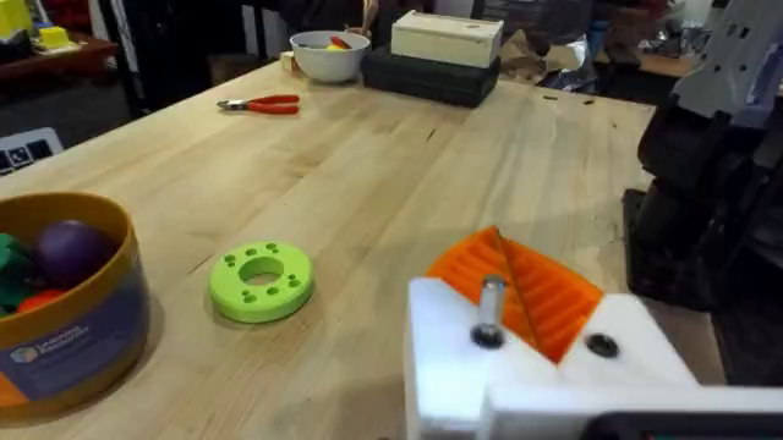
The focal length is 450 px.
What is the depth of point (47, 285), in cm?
30.7
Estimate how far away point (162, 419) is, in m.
0.295
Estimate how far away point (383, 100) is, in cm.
80.1
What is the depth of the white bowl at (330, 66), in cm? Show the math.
Actual size: about 12.5 cm
Edges: (295, 56), (362, 56)
Size in pixels = 362 - 295 = 67 px
Depth = focal length * actual size / size in pixels = 450 * 12.5 / 67 = 84.0 cm
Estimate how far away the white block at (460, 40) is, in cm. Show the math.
Actual size: about 18.9 cm
Edges: (393, 33), (498, 45)
Size in pixels = sqrt((498 - 393)^2 + (45 - 33)^2) = 106 px
Depth = focal length * actual size / size in pixels = 450 * 18.9 / 106 = 80.2 cm
